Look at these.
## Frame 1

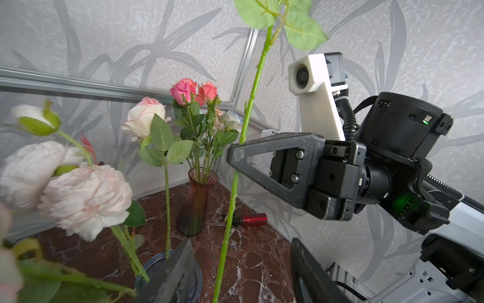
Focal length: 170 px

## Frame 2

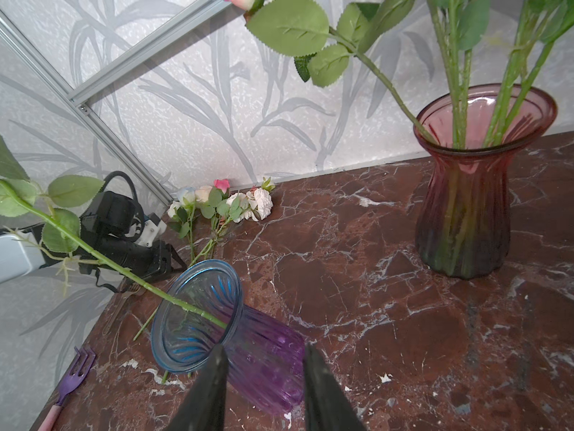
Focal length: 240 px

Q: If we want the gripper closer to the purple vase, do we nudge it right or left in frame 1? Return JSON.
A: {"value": "left"}
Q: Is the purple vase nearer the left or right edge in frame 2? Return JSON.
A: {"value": "right"}
